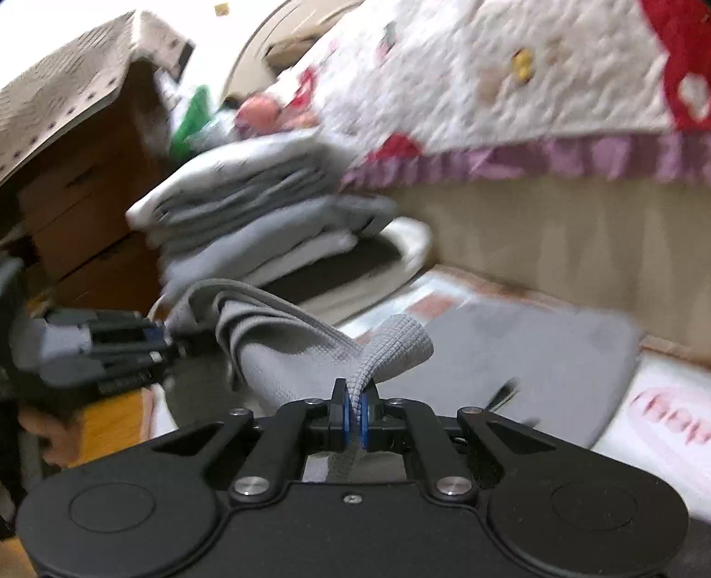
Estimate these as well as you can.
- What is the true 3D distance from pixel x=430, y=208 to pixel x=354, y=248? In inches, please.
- 6.7 inches.
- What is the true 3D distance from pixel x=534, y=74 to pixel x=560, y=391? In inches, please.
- 12.9 inches.
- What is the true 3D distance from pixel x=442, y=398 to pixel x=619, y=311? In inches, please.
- 9.7 inches.
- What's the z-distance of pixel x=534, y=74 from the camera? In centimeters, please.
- 28.1 centimeters.
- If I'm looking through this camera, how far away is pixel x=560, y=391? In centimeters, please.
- 25.4 centimeters.
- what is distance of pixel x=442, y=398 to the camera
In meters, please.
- 0.307 meters.
